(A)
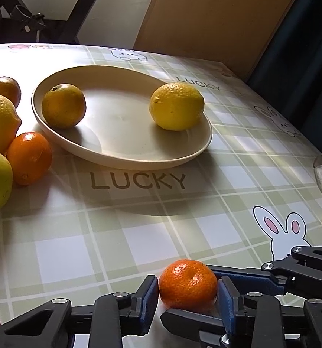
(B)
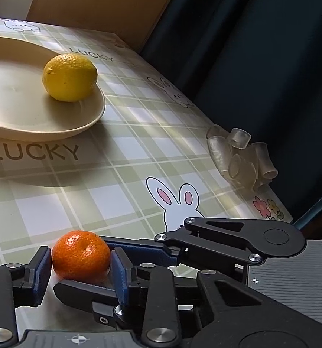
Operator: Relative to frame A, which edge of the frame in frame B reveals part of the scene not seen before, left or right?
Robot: Right.
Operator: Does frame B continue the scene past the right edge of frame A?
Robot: Yes.
